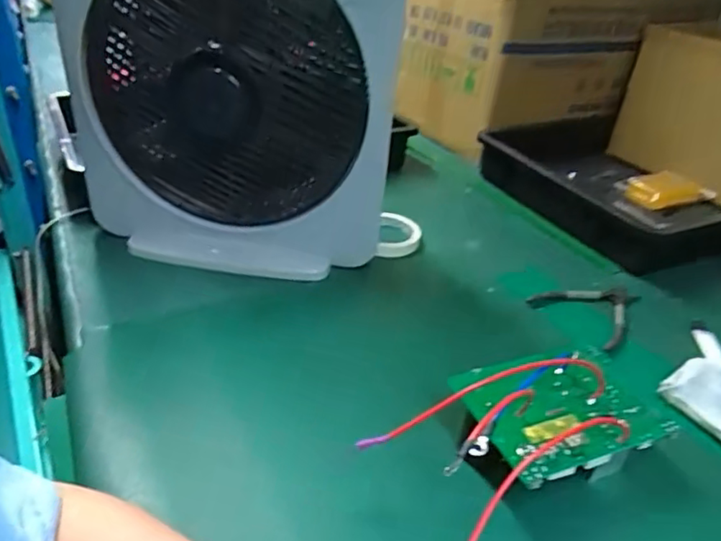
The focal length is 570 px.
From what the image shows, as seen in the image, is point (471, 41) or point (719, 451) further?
point (471, 41)

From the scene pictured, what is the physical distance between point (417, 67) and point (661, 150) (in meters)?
0.618

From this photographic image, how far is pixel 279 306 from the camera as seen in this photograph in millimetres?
663

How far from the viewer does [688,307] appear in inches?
29.23

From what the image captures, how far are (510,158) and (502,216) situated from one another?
9.3cm

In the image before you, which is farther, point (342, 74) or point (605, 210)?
point (605, 210)

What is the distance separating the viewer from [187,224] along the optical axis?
0.694 metres

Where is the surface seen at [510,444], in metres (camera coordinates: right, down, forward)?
(0.116, 0.135, 0.451)

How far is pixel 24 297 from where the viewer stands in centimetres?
82.2

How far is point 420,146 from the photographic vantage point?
1.025m

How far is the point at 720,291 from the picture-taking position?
77.1cm

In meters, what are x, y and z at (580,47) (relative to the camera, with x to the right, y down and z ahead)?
(0.368, -0.375, 0.982)

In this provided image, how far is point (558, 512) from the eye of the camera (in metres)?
0.452

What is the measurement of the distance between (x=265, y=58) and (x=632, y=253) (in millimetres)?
546

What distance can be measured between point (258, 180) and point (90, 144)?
0.209 meters

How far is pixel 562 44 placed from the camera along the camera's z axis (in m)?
0.949

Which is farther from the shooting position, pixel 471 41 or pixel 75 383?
pixel 471 41

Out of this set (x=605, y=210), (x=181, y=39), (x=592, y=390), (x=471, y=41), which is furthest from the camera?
(x=471, y=41)

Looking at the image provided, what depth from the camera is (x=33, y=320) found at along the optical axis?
81.0 centimetres

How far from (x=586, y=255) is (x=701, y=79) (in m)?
0.593

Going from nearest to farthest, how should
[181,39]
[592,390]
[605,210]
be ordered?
[592,390] → [181,39] → [605,210]

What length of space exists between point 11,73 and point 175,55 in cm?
41.2

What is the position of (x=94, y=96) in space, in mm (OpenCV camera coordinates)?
(-298, -195, 623)
